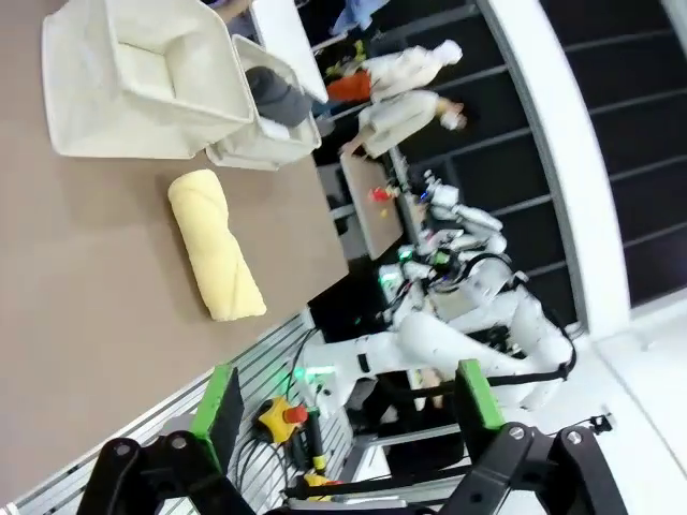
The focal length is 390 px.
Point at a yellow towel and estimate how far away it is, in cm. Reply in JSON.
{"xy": [216, 259], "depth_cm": 50.8}
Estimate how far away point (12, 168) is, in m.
0.281
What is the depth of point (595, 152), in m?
3.824
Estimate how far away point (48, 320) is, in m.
0.295
